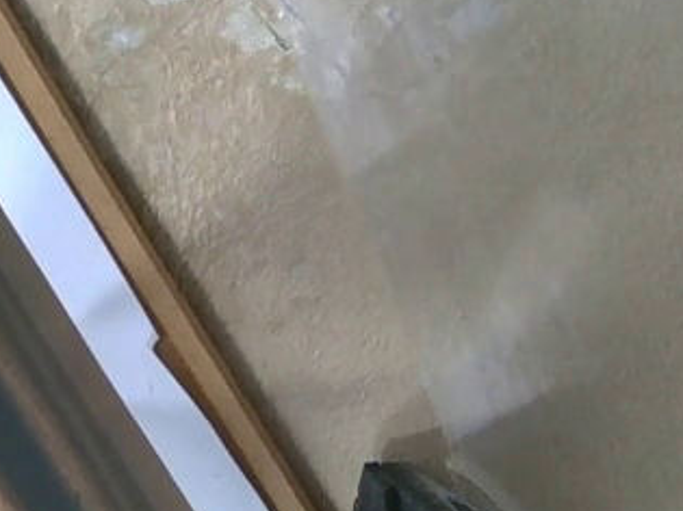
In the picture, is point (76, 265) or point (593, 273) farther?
point (76, 265)

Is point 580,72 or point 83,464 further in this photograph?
point 83,464

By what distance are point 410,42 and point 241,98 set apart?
1.08 inches

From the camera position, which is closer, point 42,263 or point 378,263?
point 378,263

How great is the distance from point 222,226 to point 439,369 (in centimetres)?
4.1

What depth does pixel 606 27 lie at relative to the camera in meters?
0.119

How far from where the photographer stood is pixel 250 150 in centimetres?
14.4

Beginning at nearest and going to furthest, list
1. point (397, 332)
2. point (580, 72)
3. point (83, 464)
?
point (580, 72), point (397, 332), point (83, 464)

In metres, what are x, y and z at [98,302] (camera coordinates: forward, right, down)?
(0.159, -0.043, 0.008)

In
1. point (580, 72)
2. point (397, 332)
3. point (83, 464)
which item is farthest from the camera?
point (83, 464)

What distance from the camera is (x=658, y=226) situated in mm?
124

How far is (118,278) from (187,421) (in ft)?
0.091

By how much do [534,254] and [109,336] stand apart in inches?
2.91

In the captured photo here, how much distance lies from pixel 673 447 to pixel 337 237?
0.054 m

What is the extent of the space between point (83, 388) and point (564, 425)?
0.277 feet

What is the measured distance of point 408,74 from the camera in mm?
131

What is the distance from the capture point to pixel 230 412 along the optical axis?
157 mm

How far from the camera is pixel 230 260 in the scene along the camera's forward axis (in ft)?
0.497

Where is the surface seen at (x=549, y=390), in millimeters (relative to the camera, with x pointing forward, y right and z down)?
(136, 29, 19)

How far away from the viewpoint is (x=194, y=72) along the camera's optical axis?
14.4cm

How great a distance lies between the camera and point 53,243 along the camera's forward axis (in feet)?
0.521

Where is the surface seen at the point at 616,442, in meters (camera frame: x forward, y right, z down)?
(0.135, 0.037, 0.026)

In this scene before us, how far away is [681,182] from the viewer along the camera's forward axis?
12.2cm
